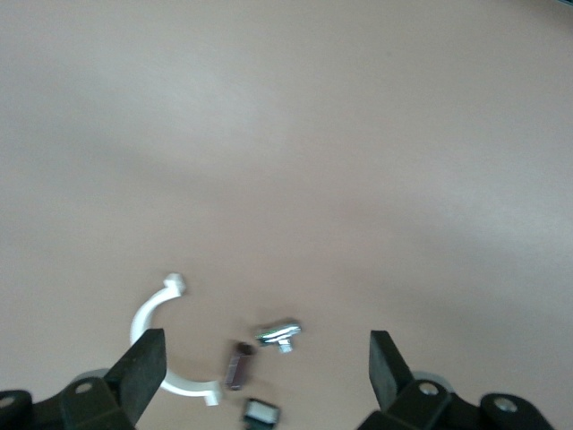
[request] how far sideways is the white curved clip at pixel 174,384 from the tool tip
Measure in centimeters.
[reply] 16.0 to the left
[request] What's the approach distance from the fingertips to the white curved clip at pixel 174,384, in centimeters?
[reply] 32.5
